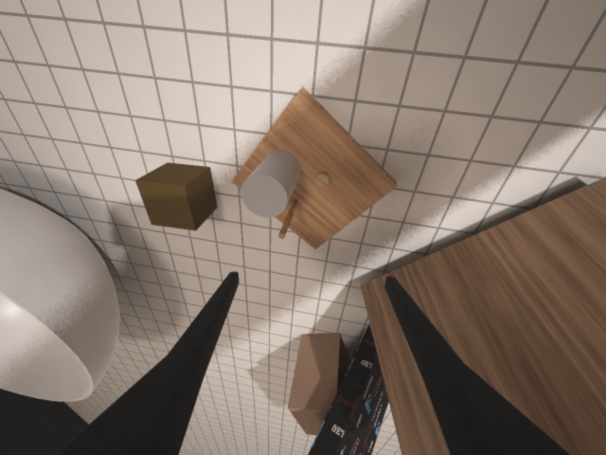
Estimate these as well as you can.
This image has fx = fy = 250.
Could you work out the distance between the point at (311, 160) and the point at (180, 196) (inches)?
4 in.
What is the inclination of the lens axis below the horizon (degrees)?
55 degrees.
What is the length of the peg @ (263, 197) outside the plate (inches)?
2 in.
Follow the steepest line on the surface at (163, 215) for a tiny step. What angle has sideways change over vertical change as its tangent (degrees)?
90 degrees.
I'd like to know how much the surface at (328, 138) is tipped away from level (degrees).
0 degrees.
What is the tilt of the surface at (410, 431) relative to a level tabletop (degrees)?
70 degrees.
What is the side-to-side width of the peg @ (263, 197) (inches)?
1 in.
